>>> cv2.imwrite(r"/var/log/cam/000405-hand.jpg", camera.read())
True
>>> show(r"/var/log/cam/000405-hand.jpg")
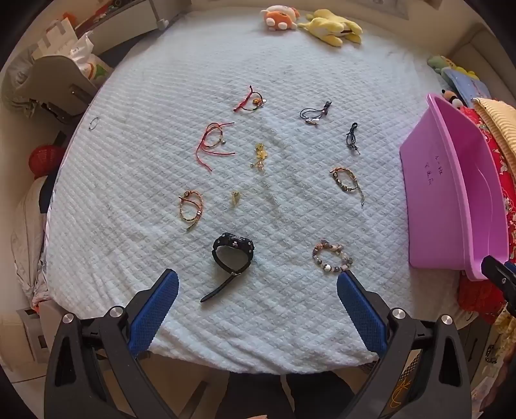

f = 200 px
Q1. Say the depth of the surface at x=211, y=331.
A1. 0.304 metres

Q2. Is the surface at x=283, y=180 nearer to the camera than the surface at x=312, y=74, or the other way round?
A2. the surface at x=283, y=180

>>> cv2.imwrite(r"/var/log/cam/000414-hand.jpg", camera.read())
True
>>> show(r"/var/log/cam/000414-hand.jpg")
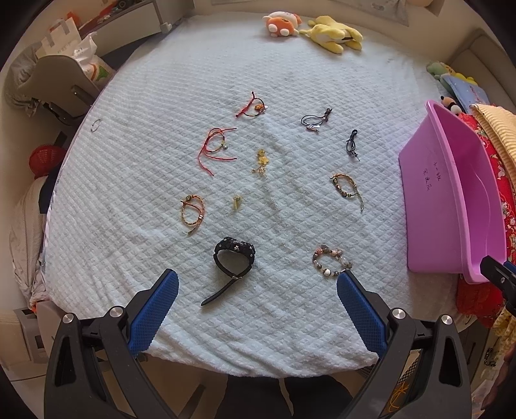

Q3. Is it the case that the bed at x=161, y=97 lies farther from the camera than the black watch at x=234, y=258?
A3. yes

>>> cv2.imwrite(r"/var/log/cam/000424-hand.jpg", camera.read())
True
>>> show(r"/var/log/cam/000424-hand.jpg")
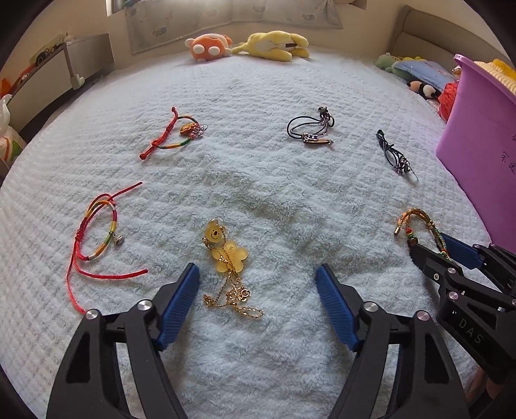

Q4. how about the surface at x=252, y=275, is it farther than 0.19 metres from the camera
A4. no

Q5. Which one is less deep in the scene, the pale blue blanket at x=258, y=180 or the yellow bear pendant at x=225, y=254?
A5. the yellow bear pendant

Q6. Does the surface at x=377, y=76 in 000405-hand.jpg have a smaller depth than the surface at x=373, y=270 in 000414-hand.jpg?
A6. no

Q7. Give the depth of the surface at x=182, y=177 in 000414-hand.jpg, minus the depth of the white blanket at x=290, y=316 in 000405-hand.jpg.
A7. 0.073 metres

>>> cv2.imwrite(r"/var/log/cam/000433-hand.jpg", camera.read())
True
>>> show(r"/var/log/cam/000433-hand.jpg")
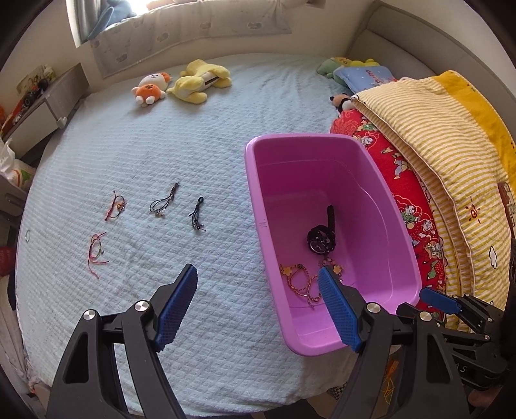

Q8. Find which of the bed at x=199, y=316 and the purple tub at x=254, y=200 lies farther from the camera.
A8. the bed

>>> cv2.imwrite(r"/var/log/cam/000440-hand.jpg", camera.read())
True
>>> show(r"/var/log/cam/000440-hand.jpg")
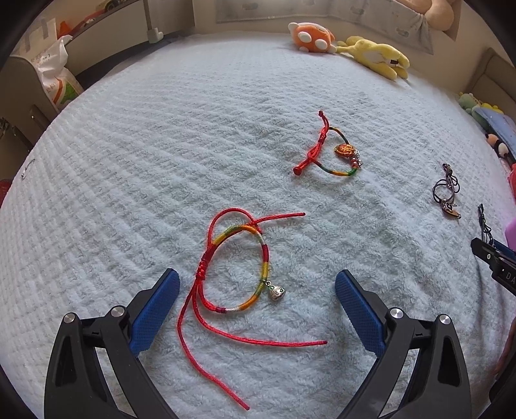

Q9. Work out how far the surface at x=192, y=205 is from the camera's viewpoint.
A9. 0.136 metres

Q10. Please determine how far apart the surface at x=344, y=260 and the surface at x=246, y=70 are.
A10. 0.335 metres

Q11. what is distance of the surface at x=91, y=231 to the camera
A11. 0.122 metres

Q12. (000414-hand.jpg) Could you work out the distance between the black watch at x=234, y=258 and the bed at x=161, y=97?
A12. 0.501 metres

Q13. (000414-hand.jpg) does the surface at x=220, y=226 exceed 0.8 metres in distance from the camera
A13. no

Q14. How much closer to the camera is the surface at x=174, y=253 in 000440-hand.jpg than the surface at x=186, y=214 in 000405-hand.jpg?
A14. 0.240 metres

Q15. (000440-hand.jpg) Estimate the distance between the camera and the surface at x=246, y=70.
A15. 0.278 metres

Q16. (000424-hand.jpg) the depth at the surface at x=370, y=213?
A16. 0.138 metres

